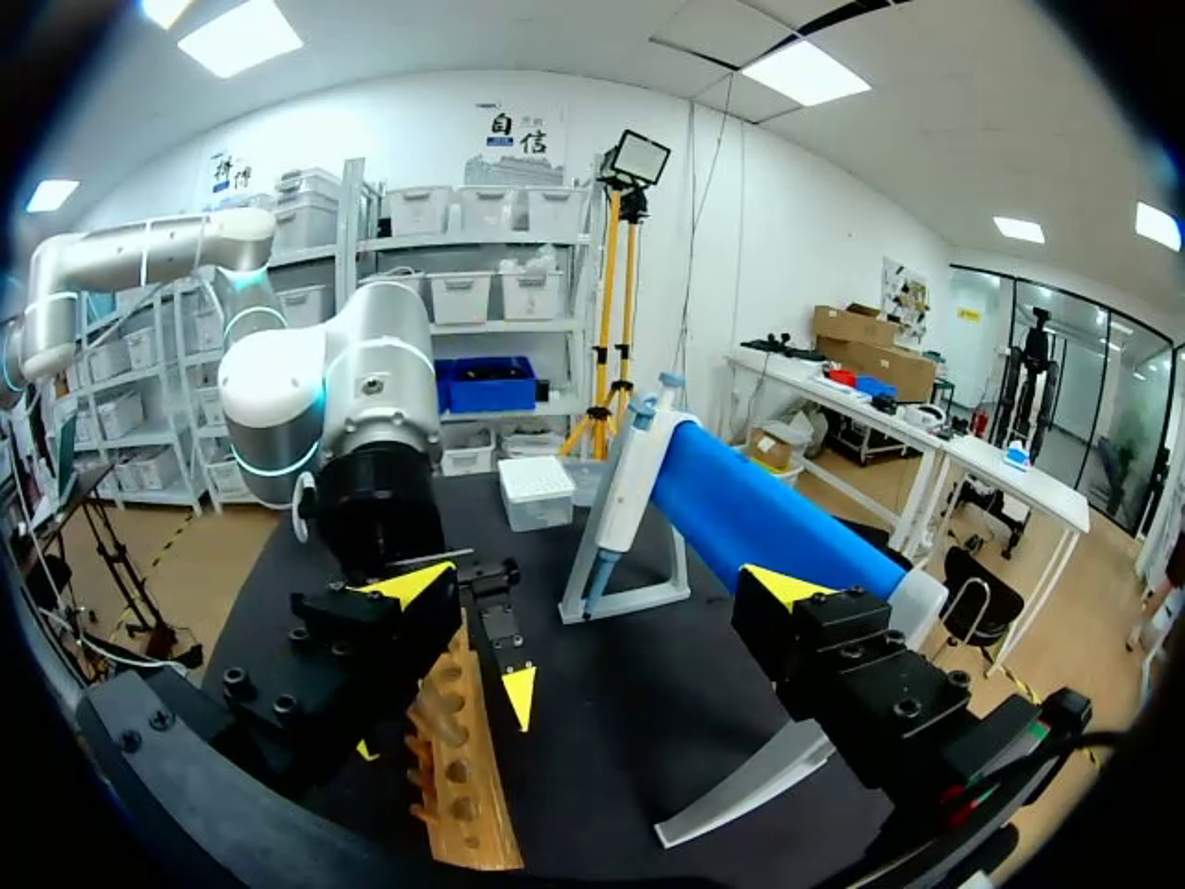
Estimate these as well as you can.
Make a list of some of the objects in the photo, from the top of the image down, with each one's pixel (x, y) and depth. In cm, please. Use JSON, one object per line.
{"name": "white storage bin", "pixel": [421, 210], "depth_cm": 140.5}
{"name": "white storage bin", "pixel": [484, 210], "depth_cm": 152.6}
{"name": "white storage bin", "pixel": [552, 213], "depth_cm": 160.6}
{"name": "white storage bin", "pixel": [308, 219], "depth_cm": 124.2}
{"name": "white storage bin", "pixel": [528, 295], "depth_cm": 165.7}
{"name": "white storage bin", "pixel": [456, 297], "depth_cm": 154.2}
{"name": "white storage bin", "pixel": [308, 306], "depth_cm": 140.7}
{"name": "cardboard box", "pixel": [856, 325], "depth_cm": 260.9}
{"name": "cardboard box", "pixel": [913, 373], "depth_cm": 232.8}
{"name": "blue plastic bin", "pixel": [474, 384], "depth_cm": 170.7}
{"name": "blue plastic bin", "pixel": [867, 384], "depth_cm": 164.6}
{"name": "cardboard box", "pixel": [765, 447], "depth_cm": 209.0}
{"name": "white storage bin", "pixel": [467, 449], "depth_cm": 186.6}
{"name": "white storage bin", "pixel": [537, 493], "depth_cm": 57.7}
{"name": "blue roll", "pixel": [734, 513], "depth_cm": 21.6}
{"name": "white table", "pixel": [908, 526], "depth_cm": 127.9}

